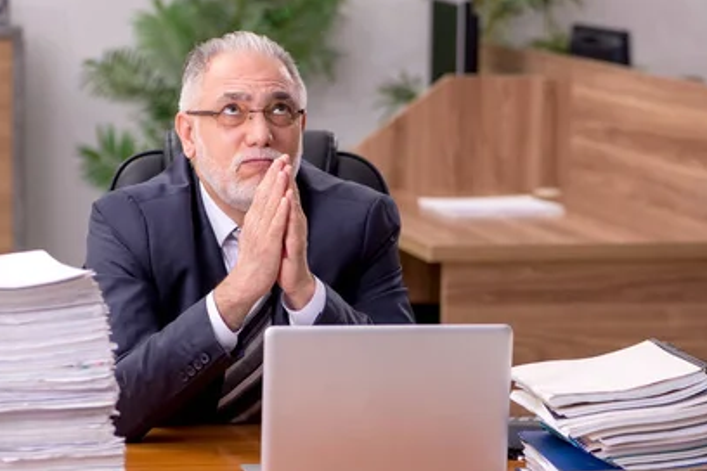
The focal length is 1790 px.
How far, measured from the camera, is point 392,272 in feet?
10.0

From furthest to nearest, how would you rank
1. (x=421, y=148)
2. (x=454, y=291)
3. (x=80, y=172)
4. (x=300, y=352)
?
(x=80, y=172) > (x=421, y=148) > (x=454, y=291) > (x=300, y=352)

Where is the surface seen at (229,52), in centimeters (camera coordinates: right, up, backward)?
(-20, 29, -287)

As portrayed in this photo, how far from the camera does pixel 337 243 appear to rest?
9.73 ft

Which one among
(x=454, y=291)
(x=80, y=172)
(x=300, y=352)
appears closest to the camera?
(x=300, y=352)

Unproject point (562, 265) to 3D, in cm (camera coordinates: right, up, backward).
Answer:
(53, -8, -451)

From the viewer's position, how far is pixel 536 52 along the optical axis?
5.85m

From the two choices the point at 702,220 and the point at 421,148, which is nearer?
the point at 702,220

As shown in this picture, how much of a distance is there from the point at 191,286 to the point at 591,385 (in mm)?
802

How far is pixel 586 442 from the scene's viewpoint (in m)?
2.27

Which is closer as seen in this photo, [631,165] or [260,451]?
[260,451]

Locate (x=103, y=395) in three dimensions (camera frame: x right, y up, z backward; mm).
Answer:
(-300, -192, -2143)

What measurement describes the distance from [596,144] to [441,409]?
309 cm

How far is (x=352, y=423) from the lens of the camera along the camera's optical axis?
2.22 meters

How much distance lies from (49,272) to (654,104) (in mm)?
2868

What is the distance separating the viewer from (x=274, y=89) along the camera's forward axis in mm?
2839

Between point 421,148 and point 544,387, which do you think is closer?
point 544,387

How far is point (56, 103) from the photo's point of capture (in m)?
7.04

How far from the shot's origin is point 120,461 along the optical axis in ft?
7.06

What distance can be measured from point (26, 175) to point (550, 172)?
2.41 metres

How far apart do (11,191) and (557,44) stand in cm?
213

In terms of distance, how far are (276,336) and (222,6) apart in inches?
184

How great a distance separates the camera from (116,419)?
2.59 metres
